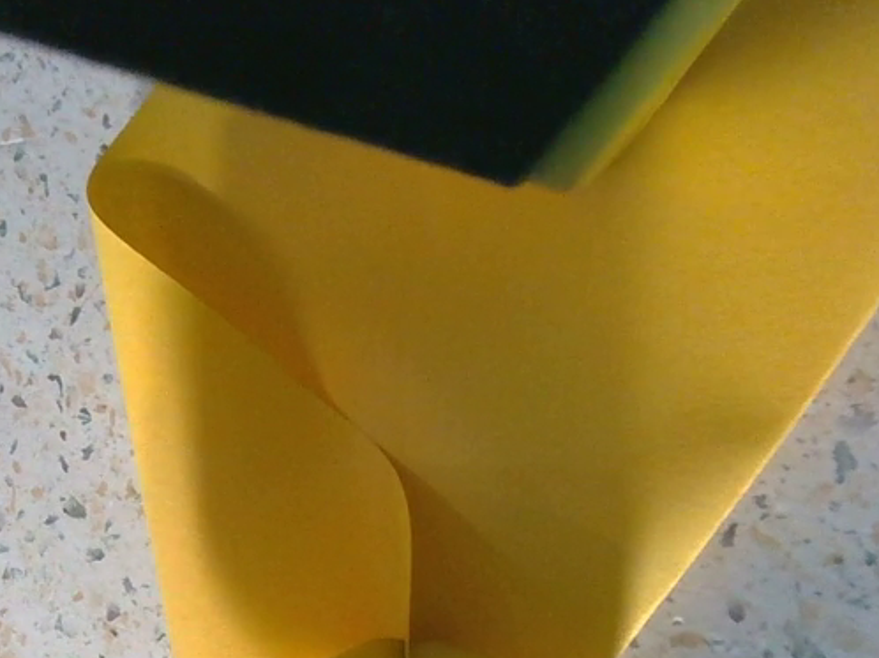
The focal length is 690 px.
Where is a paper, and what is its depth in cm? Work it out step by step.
Pixel: (443, 404)
Edge pixels: (131, 428), (873, 308)
Apparent size = √((873 - 131)² + (428 - 308)²) = 752 px
Real size ≈ 9.9 cm
Depth = focal length × real size / apparent size = 690 × 9.9 / 752 = 9.1 cm
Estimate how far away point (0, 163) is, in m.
0.11
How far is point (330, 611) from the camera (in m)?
0.10
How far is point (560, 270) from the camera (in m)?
0.08
